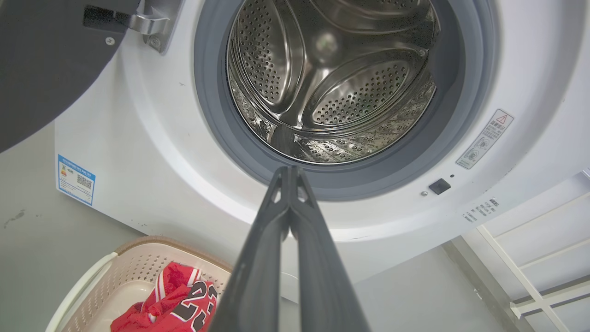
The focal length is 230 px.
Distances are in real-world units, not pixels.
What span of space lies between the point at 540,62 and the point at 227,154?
0.392 meters

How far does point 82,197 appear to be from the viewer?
0.437 metres

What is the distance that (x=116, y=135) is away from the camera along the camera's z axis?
0.331 m

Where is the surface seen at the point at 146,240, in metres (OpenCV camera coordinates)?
(-0.241, 0.134, 0.372)

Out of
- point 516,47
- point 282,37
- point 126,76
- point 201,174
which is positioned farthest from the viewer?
point 282,37

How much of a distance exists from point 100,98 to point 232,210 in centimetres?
24.9

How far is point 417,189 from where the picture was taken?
1.120 feet

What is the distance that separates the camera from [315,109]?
0.709 metres

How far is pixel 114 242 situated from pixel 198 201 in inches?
9.43

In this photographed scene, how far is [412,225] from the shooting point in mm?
364

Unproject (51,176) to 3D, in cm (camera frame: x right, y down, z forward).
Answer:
(-51.4, 3.5, 46.8)

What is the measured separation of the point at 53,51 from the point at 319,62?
0.549m

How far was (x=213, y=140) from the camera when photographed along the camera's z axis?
0.340m

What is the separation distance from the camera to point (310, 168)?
0.424 meters

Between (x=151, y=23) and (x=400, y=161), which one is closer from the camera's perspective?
(x=151, y=23)

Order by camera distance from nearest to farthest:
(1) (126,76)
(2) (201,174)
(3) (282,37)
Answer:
(1) (126,76) < (2) (201,174) < (3) (282,37)

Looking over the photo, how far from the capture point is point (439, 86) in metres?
0.298

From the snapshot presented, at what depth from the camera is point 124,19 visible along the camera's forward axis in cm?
20.9

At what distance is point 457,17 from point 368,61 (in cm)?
41.4

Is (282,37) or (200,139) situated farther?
(282,37)

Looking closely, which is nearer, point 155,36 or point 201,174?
point 155,36

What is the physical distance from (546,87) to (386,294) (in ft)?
2.737

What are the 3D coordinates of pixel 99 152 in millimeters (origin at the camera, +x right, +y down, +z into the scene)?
(-307, -11, 357)
